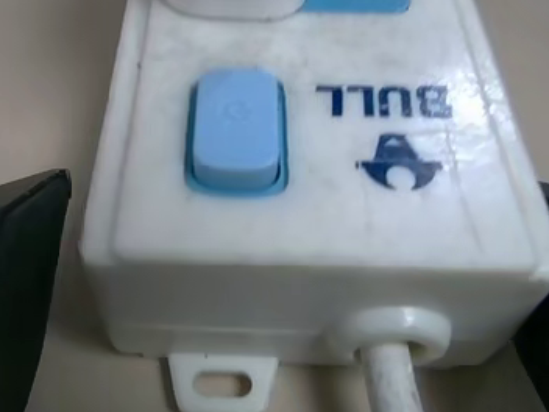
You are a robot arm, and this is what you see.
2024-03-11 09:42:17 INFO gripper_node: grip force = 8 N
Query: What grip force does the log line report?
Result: 8 N
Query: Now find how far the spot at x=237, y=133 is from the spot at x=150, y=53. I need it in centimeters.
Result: The actual distance between the spot at x=150, y=53 and the spot at x=237, y=133 is close to 2.2cm.
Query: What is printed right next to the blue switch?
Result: The upside-down word BULL is printed next to the blue switch.
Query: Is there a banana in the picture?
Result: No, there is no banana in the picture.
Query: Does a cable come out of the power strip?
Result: Yes, a white one.
